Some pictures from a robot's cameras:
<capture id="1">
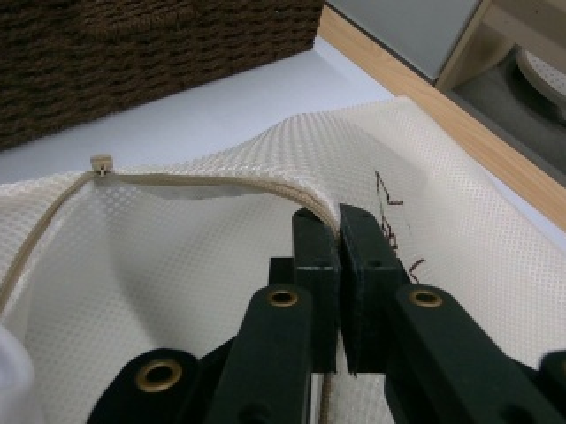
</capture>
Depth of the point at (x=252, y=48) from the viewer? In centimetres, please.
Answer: ~35 centimeters
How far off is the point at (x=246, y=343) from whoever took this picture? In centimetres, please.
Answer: ~6 centimeters
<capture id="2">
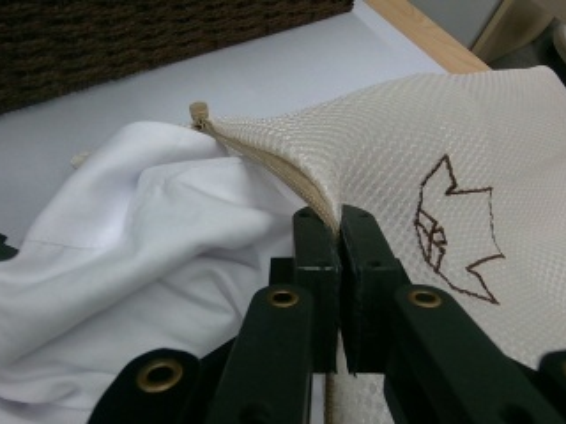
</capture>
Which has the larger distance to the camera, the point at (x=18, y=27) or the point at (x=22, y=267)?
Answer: the point at (x=18, y=27)
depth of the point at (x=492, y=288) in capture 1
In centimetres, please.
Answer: ~26 centimeters
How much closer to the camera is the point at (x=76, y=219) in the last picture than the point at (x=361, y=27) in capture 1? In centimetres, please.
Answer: 142 centimeters
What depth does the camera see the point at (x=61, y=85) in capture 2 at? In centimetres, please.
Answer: ~25 centimeters
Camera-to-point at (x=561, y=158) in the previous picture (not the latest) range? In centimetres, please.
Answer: ~136 centimeters
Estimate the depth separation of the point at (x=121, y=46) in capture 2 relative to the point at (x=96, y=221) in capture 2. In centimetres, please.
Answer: ~15 centimeters
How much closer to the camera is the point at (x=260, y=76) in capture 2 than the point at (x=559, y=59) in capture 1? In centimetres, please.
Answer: 81 centimeters
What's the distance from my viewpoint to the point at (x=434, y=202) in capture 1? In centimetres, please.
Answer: ~29 centimeters
